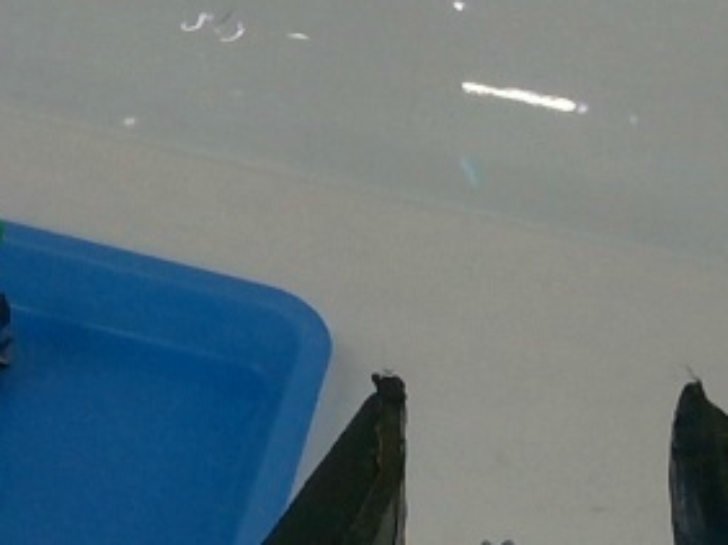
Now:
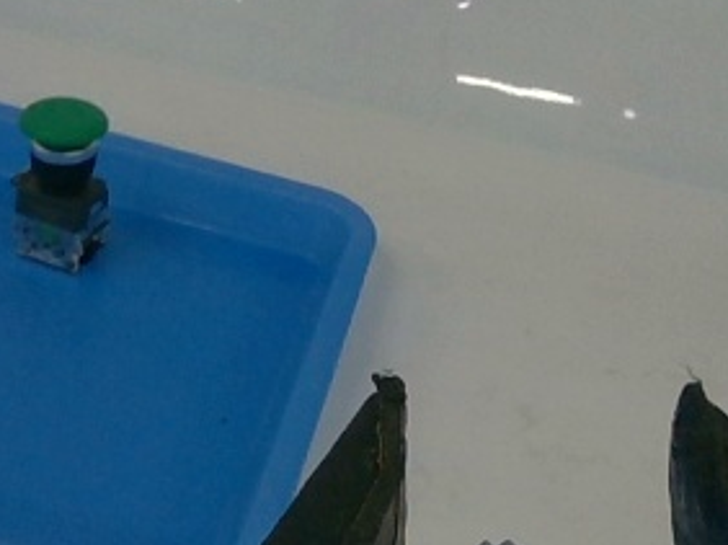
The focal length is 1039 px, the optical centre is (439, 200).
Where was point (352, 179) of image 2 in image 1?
[309, 263]
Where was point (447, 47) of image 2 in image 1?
[420, 102]
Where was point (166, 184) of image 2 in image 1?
[85, 286]
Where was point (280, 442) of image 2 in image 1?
out of view
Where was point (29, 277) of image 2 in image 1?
out of view
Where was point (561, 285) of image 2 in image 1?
[548, 391]
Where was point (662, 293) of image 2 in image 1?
[663, 395]
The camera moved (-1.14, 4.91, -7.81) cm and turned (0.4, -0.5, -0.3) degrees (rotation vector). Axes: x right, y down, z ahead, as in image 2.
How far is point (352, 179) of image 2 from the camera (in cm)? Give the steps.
In image 1: (309, 263)
Lens distortion: small
Corrected for the turn = (309, 263) rotated by (-0.4, 0.5, 0.3) degrees = (318, 270)
Shift in y = 270 - 179 = 91 px
Pixels from centre = 270 - 200 = 70 px
Depth = (focal length * move down - pixels from centre * move ahead) / shift = (1039 * 4.91 - 70 * (-7.81)) / 91 = (5101.49 - (-546.7)) / 91 = 5648.19 / 91 = 62.1 cm
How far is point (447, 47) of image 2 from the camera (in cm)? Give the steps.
In image 1: (420, 102)
Lens distortion: small
Corrected for the turn = (420, 102) rotated by (-0.4, 0.5, 0.3) degrees = (430, 109)
Shift in y = 109 - 47 = 62 px
Pixels from centre = 109 - 200 = -91 px
Depth = (focal length * move down - pixels from centre * move ahead) / shift = (1039 * 4.91 - (-91) * (-7.81)) / 62 = (5101.49 - 710.71) / 62 = 4390.78 / 62 = 70.8 cm
